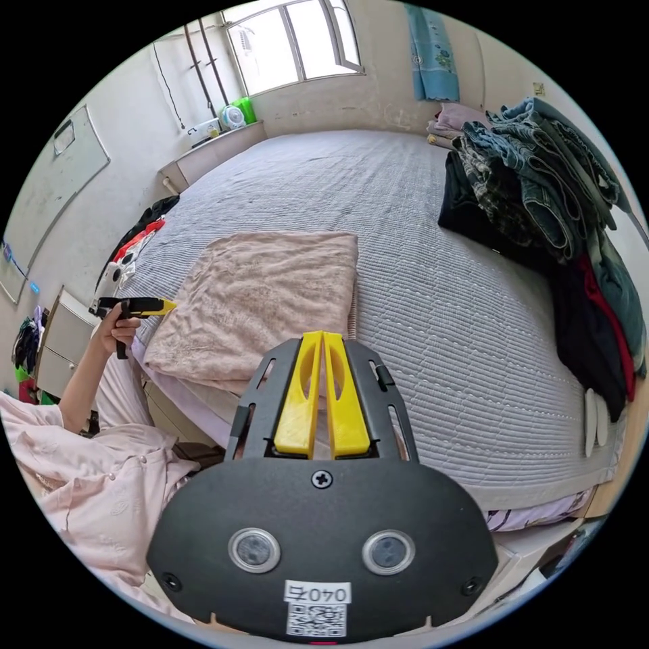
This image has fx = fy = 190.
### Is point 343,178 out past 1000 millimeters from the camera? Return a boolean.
false

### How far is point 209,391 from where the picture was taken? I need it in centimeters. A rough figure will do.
about 27 centimeters

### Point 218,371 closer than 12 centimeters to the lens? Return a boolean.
false

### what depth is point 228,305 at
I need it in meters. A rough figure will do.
about 0.32 meters

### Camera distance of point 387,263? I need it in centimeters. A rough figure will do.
about 33 centimeters

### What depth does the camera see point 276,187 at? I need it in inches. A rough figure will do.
about 23 inches

